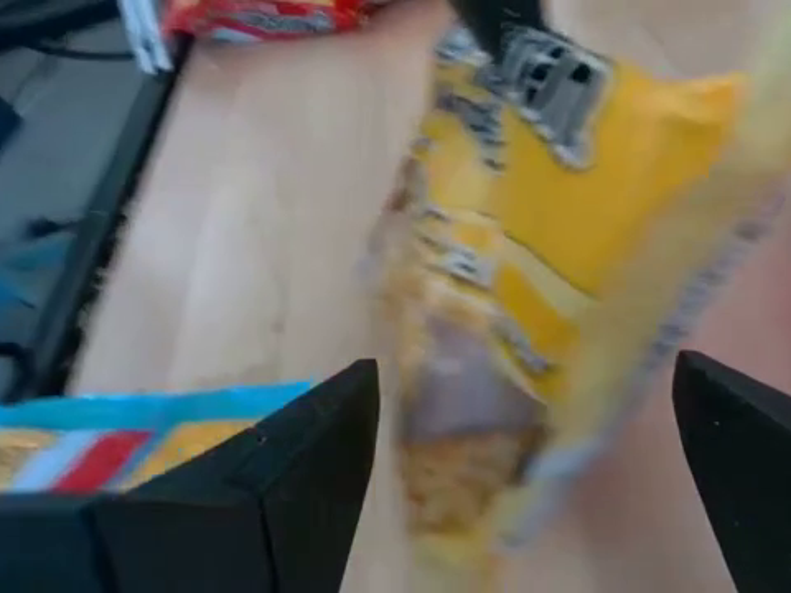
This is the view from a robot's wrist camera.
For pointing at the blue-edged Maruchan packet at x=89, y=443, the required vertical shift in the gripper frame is down.
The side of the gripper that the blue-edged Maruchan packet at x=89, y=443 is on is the left.
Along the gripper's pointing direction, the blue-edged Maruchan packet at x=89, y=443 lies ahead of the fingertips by 3.4 cm.
